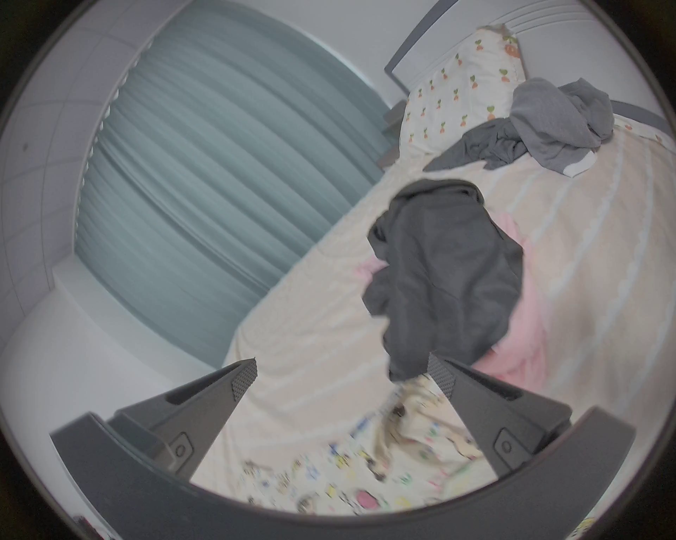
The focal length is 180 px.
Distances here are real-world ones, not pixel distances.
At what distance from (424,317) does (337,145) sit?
1330 millimetres

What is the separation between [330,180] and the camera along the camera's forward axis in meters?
1.196

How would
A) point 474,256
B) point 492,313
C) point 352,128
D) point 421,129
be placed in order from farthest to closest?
point 352,128
point 421,129
point 474,256
point 492,313

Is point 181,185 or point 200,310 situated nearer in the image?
point 181,185

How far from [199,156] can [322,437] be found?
162.9cm

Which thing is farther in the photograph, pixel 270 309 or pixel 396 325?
pixel 270 309

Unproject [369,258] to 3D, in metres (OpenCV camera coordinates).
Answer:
(0.085, -0.032, 0.486)

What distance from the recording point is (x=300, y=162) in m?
1.114

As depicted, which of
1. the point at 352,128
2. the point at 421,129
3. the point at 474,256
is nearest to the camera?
the point at 474,256

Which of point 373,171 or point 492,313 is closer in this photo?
point 492,313

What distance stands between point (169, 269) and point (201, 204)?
0.722 meters

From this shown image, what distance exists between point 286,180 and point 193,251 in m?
0.966

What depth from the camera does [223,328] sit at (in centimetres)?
166.7

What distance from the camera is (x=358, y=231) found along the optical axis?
0.687 metres

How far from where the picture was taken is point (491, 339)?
12.1 cm

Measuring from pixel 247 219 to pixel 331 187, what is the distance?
0.656m

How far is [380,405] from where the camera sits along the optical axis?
0.707ft

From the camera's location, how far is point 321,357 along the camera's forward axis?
1.248ft

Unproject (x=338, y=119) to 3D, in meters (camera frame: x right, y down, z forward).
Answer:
(0.009, -1.061, 1.049)

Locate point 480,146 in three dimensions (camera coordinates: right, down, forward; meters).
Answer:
(0.364, -0.316, 0.329)

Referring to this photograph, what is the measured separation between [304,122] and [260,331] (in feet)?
4.290

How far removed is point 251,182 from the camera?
1.124 meters

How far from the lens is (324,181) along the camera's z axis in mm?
1193
